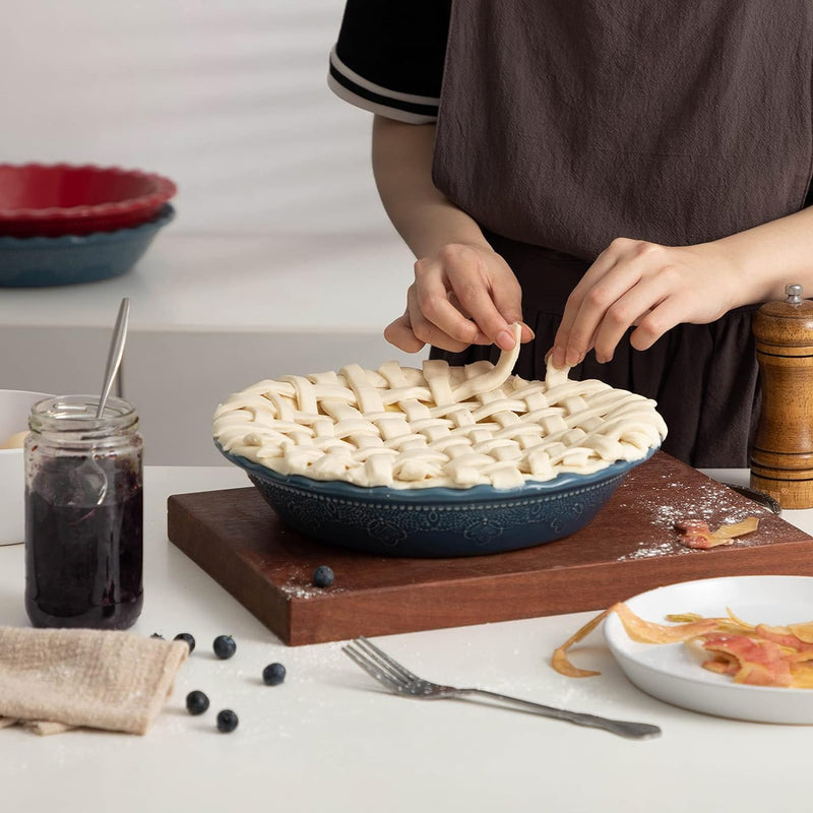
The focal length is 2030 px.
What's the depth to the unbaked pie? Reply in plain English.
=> Measured from the camera, the unbaked pie is 1.28m away.
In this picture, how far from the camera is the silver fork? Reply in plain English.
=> The camera is separated from the silver fork by 1.10m.
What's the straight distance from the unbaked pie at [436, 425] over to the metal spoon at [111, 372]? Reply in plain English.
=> Measured point to point, the unbaked pie at [436, 425] and the metal spoon at [111, 372] are 0.22m apart.
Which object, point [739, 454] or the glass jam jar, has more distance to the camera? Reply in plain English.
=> Measured from the camera, the farther of point [739, 454] and the glass jam jar is point [739, 454].
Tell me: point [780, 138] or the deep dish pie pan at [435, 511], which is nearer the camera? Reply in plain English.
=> When point [780, 138] and the deep dish pie pan at [435, 511] are compared by distance to the camera, the closer is the deep dish pie pan at [435, 511].
